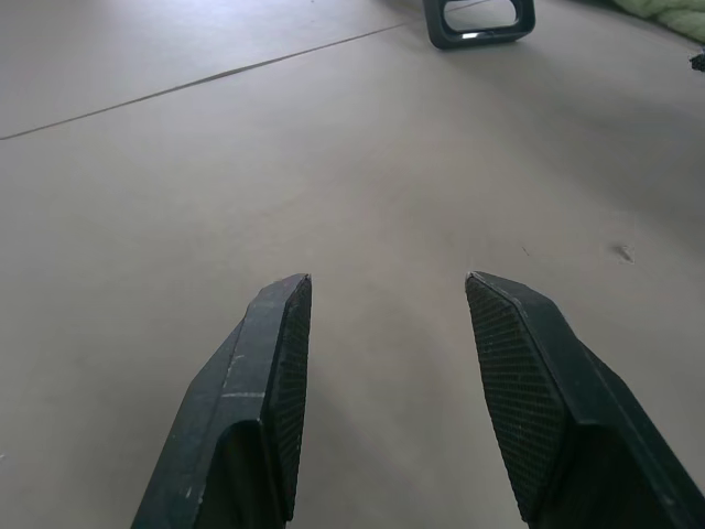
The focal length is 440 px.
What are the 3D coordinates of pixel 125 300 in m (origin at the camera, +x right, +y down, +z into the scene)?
(-0.069, 0.010, 0.132)

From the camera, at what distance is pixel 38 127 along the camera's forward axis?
191mm

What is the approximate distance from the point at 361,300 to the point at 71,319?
0.283 feet

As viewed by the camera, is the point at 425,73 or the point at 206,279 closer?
the point at 206,279

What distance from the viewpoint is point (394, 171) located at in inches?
7.31

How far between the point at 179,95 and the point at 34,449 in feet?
0.573

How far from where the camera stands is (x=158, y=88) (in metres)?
0.220

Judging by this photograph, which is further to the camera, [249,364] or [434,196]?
[434,196]

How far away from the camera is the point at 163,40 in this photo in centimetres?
25.8

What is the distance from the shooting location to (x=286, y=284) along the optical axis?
0.332ft

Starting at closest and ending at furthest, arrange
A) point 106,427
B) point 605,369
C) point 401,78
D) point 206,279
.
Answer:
point 605,369 < point 106,427 < point 206,279 < point 401,78

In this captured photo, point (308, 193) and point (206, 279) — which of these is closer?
point (206, 279)

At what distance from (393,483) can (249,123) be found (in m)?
0.168

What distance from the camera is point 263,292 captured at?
9.4 centimetres

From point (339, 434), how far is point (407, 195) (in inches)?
4.05

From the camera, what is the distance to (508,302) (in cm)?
7.8

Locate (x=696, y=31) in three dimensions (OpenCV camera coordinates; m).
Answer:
(0.257, -0.175, 0.316)

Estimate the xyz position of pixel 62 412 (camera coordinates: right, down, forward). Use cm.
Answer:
(-7.2, 3.6, 10.7)

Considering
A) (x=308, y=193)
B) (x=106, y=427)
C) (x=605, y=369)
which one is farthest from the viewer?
(x=308, y=193)

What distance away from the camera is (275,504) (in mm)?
66

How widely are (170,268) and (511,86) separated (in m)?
0.214

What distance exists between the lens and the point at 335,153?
0.192 meters
